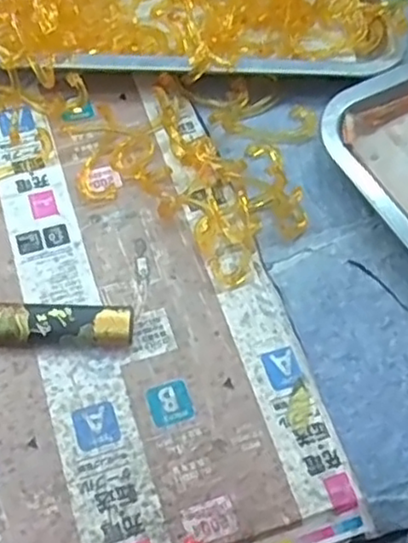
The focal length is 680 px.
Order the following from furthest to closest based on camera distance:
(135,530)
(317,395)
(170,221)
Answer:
(170,221)
(317,395)
(135,530)

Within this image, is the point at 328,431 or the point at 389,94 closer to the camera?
the point at 328,431

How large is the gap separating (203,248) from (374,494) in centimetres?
14.5

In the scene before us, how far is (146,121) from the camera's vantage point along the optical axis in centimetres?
40.4

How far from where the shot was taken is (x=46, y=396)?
1.069 feet

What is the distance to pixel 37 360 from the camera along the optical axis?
0.333 metres

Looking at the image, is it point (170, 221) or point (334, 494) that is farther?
point (170, 221)

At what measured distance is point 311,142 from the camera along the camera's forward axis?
1.318ft

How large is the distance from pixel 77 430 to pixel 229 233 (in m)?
0.129

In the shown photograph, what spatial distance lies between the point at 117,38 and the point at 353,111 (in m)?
0.153

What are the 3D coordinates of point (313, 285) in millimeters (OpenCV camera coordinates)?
(58, 7, 360)

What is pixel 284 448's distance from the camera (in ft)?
1.058

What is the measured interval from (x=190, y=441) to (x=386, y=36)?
28.0 cm

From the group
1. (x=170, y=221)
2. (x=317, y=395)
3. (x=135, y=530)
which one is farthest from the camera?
(x=170, y=221)

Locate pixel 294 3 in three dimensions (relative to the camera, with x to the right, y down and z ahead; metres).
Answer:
(0.057, -0.170, 0.428)

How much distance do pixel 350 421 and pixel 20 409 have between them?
0.513ft

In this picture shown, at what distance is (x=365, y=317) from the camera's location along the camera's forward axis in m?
0.355

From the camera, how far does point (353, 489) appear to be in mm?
316

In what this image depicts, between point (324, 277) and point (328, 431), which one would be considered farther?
point (324, 277)

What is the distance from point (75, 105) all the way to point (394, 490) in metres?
0.271

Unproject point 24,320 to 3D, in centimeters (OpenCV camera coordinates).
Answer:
(-8.7, 2.4, 32.9)

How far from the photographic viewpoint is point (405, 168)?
1.294ft

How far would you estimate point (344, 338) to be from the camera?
1.142 ft
